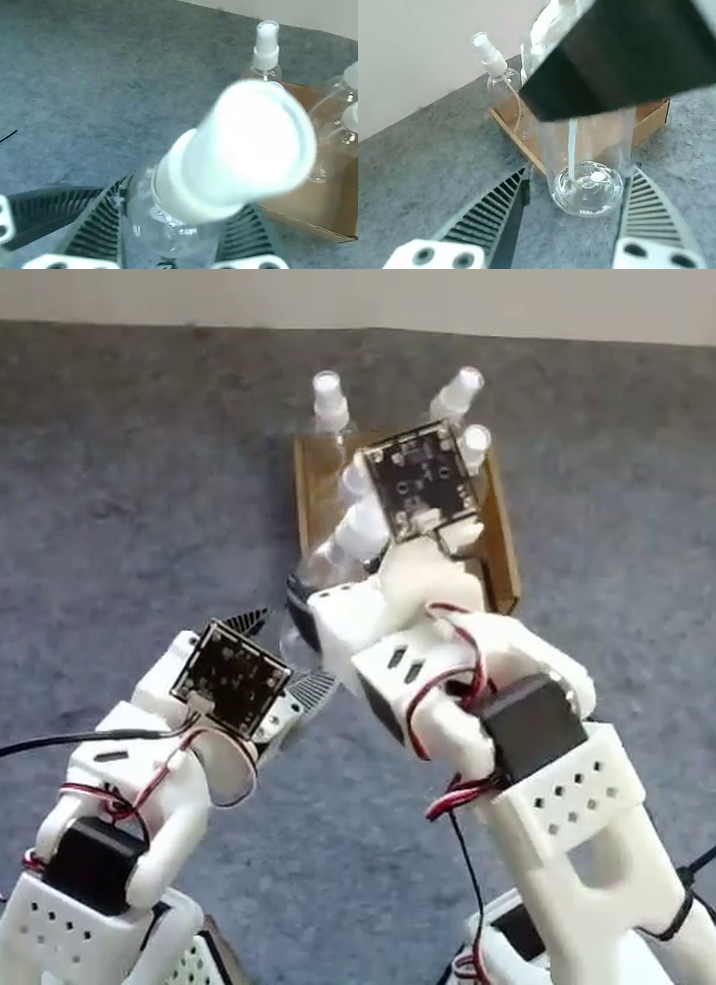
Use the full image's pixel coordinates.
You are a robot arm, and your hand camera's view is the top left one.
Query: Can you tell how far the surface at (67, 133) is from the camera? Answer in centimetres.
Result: 36 centimetres
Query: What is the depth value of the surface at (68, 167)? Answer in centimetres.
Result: 34 centimetres
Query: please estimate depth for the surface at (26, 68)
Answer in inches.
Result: 17 inches
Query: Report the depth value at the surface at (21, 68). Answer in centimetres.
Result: 44 centimetres
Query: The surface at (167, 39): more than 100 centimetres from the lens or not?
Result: no
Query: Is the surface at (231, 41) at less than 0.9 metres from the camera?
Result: yes
